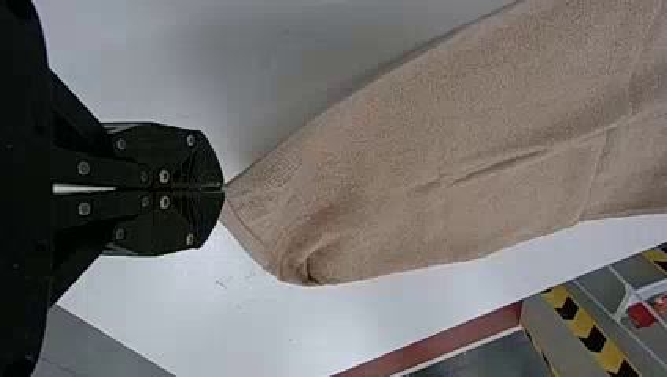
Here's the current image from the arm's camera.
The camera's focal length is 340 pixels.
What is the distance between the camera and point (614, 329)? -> 181.6 centimeters
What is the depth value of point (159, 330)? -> 39.0 centimeters
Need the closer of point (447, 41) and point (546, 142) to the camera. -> Point (447, 41)
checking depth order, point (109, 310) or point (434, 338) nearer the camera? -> Point (109, 310)
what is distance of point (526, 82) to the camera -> 30.4 centimeters
